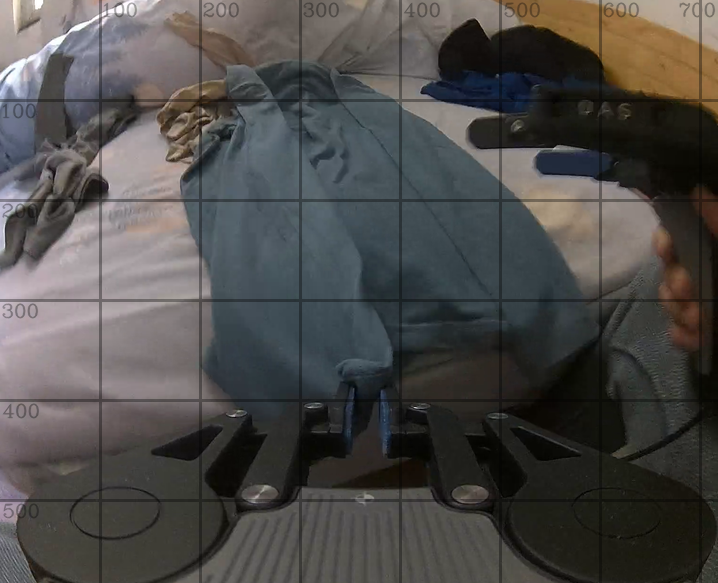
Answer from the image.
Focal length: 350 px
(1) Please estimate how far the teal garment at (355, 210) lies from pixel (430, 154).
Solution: 13.7cm
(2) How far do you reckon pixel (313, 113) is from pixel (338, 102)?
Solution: 8.2cm
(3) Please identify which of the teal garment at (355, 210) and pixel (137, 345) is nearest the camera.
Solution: Pixel (137, 345)
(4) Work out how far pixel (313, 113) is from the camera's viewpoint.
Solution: 44.8cm
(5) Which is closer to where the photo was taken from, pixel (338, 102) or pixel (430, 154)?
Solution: Pixel (430, 154)
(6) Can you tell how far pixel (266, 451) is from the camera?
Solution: 7.5cm
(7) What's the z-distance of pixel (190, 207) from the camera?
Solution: 29.9cm
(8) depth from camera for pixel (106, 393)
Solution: 17.7cm
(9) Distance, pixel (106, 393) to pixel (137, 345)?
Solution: 4.0cm
